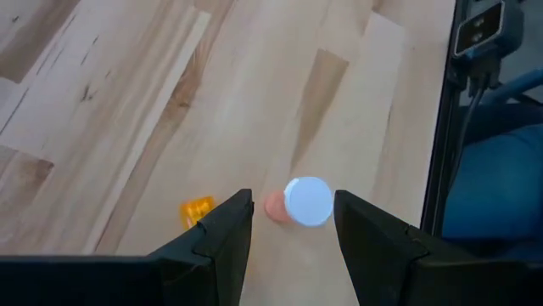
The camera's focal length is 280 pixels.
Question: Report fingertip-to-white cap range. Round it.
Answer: roughly 3 centimeters

